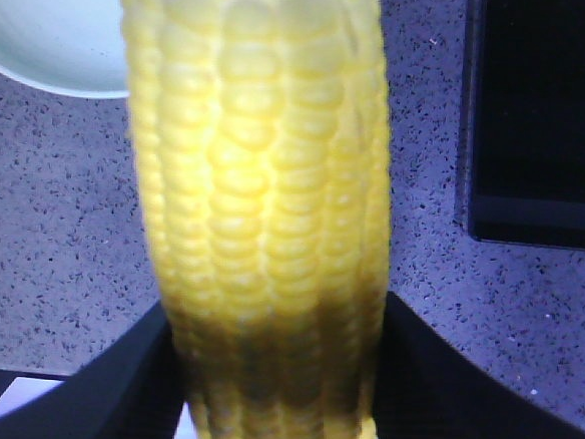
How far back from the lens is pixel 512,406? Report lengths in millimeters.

75 mm

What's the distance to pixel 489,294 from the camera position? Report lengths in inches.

9.7 in

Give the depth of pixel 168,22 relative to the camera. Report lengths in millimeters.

67 mm

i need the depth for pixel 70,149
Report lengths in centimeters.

25.1 cm

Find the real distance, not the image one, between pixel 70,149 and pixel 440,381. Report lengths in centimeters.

22.7 cm

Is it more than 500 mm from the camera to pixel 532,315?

nope

